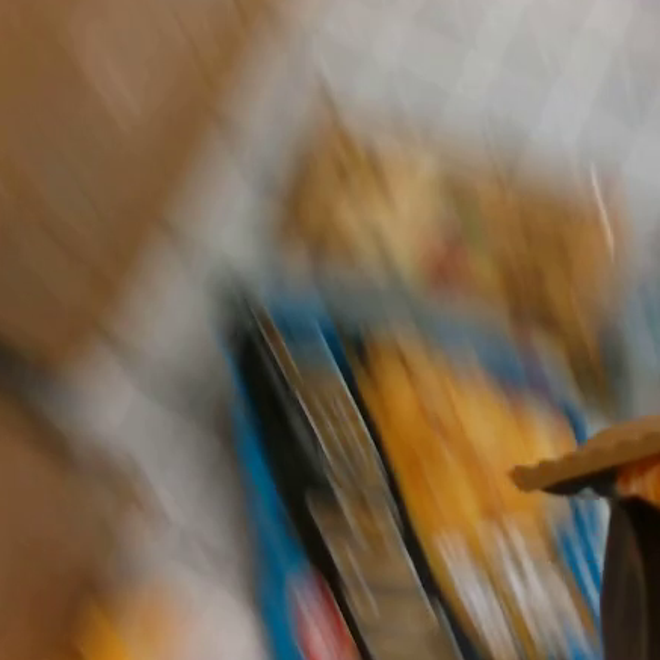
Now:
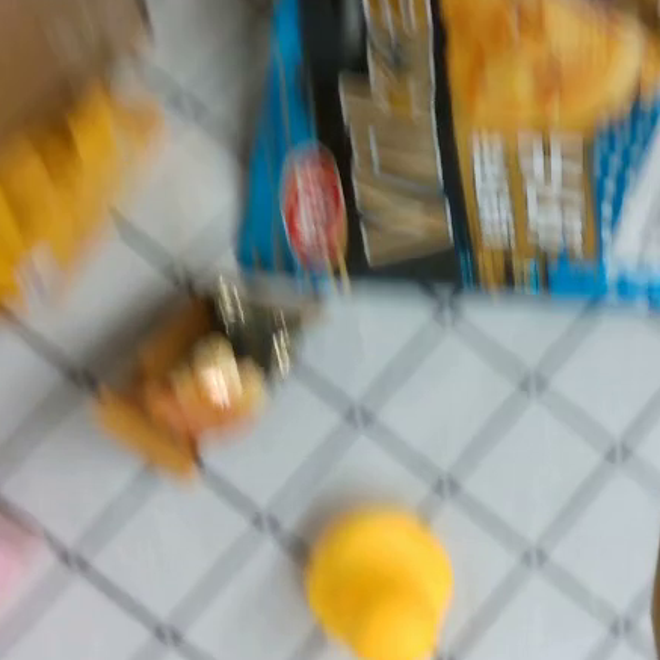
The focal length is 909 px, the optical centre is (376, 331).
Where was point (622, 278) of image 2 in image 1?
hidden
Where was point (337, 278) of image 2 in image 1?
out of view
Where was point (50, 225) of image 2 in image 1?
out of view
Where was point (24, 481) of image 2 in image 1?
out of view
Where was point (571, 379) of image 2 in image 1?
out of view
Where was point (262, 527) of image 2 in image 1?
out of view
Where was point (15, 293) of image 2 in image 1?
out of view
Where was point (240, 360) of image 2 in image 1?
out of view
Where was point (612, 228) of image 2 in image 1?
hidden
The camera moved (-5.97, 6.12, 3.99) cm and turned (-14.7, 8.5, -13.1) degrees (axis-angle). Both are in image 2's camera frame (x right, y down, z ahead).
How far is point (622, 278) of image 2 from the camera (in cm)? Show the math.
Same point in image 1: hidden, so can't triangulate
Depth ≈ 32.3 cm
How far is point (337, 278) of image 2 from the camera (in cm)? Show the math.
Same point in image 1: out of view, so can't triangulate
Depth ≈ 33.5 cm
